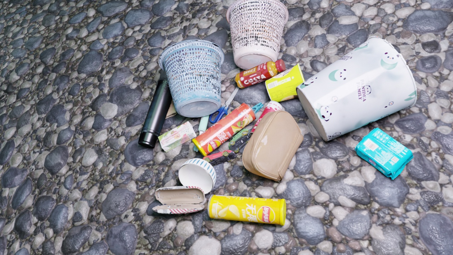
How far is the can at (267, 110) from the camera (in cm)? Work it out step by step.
Edge pixels: (250, 133), (283, 108)
Real size ≈ 13.4 cm
Size in pixels = √((283 − 250)² + (133 − 108)²) = 41 px
Focal length ≈ 320 px
Depth = focal length × real size ÷ size in pixels = 320 × 13.4 ÷ 41 = 104.6 cm
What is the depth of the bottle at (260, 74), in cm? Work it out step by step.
Edge pixels: (236, 83), (284, 64)
Real size ≈ 18.0 cm
Size in pixels = √((284 − 236)² + (83 − 64)²) = 52 px
Depth = focal length × real size ÷ size in pixels = 320 × 18.0 ÷ 52 = 110.8 cm
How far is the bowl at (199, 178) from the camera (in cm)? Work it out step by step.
Edge pixels: (178, 169), (215, 183)
Real size ≈ 11.9 cm
Size in pixels = √((215 − 178)² + (183 − 169)²) = 40 px
Depth = focal length × real size ÷ size in pixels = 320 × 11.9 ÷ 40 = 95.2 cm
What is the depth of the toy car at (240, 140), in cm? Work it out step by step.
Edge pixels: (250, 128), (230, 150)
Real size ≈ 9.4 cm
Size in pixels = √((250 − 230)² + (150 − 128)²) = 30 px
Depth = focal length × real size ÷ size in pixels = 320 × 9.4 ÷ 30 = 100.3 cm
